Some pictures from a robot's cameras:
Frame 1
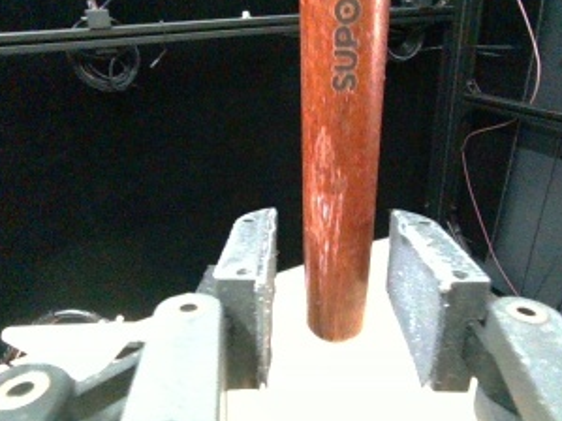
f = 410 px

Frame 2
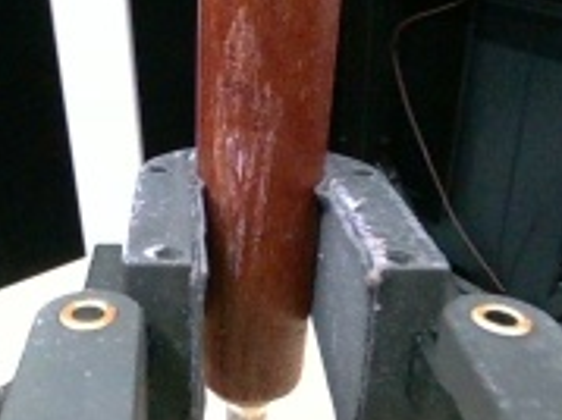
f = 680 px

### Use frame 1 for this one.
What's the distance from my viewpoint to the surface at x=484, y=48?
Maybe 122 cm.

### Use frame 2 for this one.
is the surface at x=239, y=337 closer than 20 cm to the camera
Yes.

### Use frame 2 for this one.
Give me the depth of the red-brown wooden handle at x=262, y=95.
It's about 8 cm away.

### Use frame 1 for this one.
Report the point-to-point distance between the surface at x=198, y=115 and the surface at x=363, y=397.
About 76 cm.

